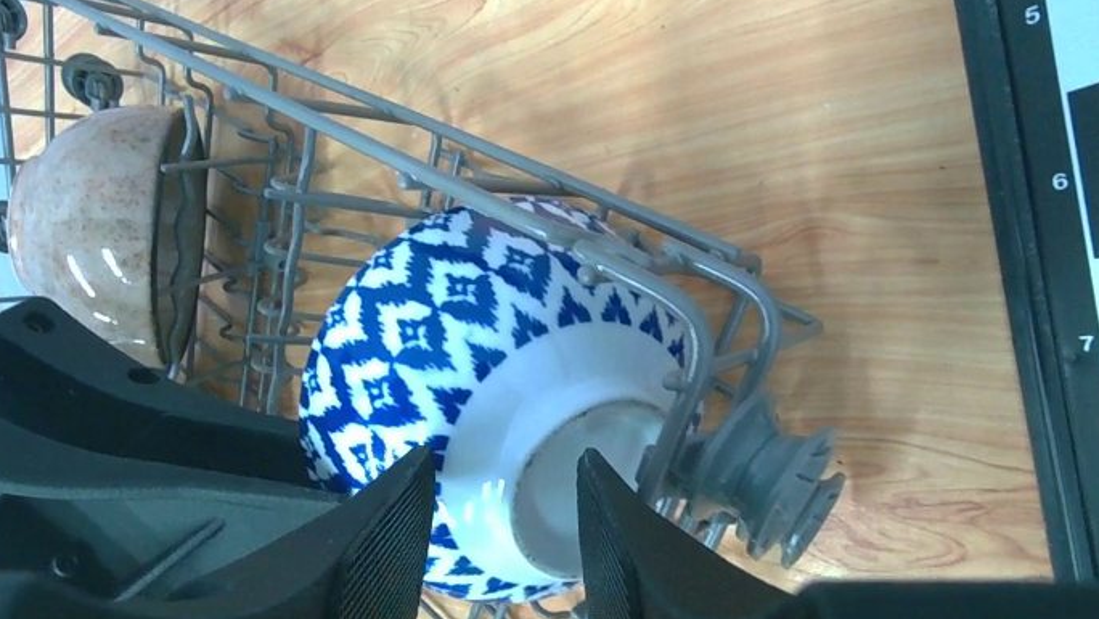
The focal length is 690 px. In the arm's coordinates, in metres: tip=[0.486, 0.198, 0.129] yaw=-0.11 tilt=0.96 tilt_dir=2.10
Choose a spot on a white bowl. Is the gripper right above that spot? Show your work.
White bowl: pixel (497, 362)
Where the gripper would land: (513, 458)
Offset right in the picture ~ -0.007 m
Offset up in the picture ~ 0.020 m
Picture right, in the arm's axes = (cos(yaw), sin(yaw)) = (cos(-0.11), sin(-0.11)) = (0.994, -0.110)
Picture up, in the arm's axes = (-sin(yaw), cos(yaw)) = (0.110, 0.994)
Move = offset right * picture right + offset up * picture up = -0.007 * (0.994, -0.110) + 0.020 * (0.110, 0.994) = (-0.005, 0.021) m
New position = tip + move = (0.486, 0.198) + (-0.005, 0.021) = (0.481, 0.219) m
Distance to move = sqrt((-0.005)**2 + 0.021**2) = 0.022 m
Lined up (within 0.02 m)? 0.022 >= 0.02, so no
